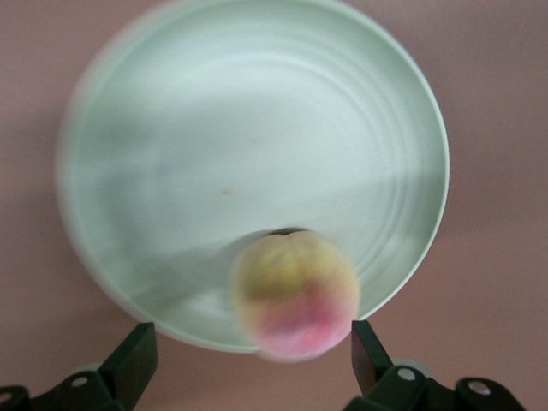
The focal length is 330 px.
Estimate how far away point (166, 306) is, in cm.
22.7
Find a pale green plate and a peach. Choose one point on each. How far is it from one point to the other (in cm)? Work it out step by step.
Pale green plate: at (214, 129), depth ≈ 19.6 cm
Peach: at (294, 295), depth ≈ 18.4 cm
Difference in the image plane ≈ 10.6 cm
Depth difference = 19.6 - 18.4 = 1.2 cm
Straight-line distance = √(difference in the image plane² + depth difference²) = √(10.6² + 1.2²) = 10.7 cm
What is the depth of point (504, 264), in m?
0.258
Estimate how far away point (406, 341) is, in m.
0.281
